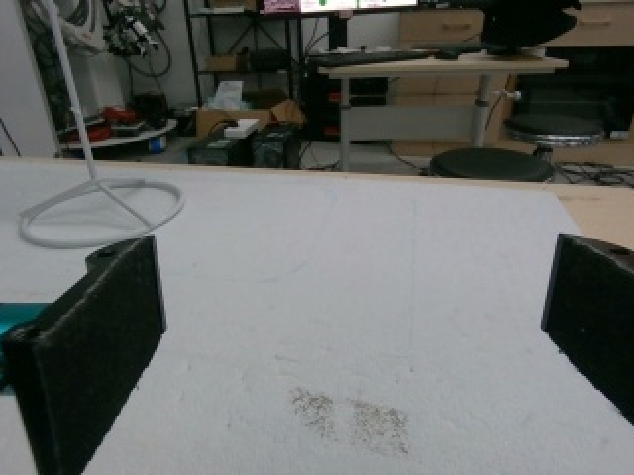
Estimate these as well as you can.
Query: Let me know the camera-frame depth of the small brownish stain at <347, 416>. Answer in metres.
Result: 0.191
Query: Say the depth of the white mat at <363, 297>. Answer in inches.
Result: 10.7
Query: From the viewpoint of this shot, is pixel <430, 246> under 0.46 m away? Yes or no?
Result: Yes
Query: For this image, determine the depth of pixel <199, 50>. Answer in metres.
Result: 3.071
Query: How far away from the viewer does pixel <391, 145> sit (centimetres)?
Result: 273.0
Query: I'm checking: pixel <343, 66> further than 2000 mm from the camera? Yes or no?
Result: No
